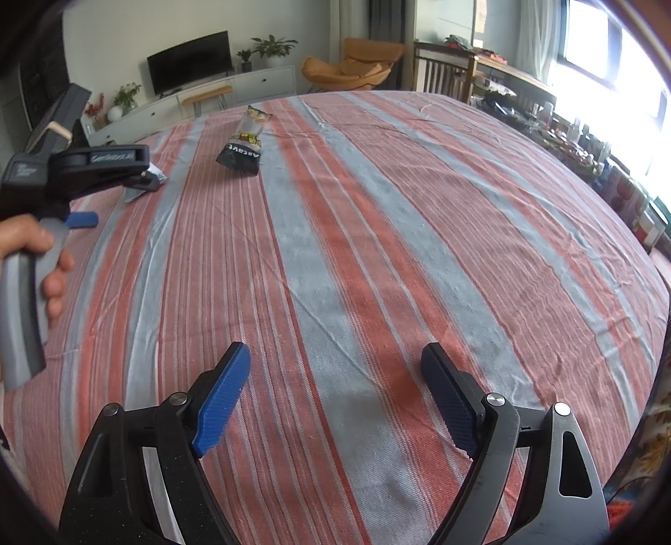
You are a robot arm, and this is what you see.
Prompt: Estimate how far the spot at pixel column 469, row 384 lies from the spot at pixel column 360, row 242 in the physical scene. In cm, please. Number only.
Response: 11.4

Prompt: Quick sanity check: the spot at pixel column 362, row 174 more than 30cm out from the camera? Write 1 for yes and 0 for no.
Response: 0

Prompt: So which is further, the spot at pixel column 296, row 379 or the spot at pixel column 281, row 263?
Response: spot at pixel column 281, row 263

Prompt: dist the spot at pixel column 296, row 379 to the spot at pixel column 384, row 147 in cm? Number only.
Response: 26.2

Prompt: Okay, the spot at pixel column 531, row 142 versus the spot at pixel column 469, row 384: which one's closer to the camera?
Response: spot at pixel column 469, row 384

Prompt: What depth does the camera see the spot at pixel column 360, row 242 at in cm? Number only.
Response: 16.9

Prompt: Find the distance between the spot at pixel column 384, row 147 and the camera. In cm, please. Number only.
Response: 26.8

